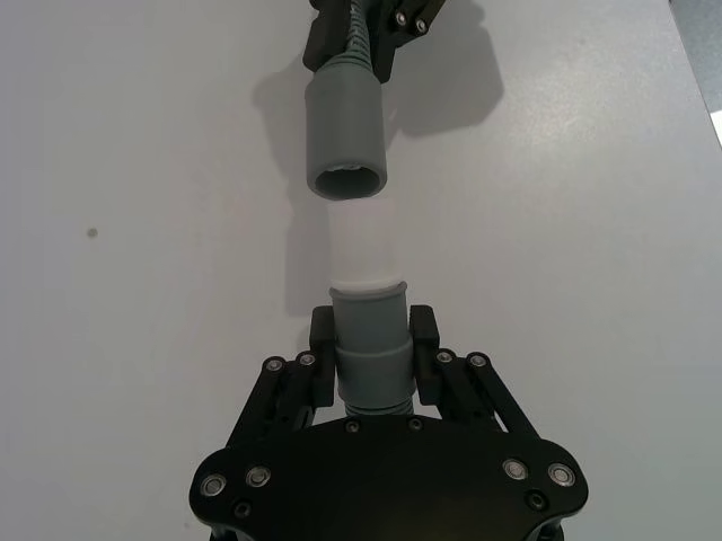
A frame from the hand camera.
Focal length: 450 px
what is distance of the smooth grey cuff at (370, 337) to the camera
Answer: Maybe 0.152 metres.
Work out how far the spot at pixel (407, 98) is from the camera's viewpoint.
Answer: I'd estimate 0.219 metres.
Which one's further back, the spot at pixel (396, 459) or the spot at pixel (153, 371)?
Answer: I'd go with the spot at pixel (153, 371).
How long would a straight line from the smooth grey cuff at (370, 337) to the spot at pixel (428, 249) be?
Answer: About 0.077 metres apart.
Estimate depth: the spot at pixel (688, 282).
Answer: 0.201 metres.
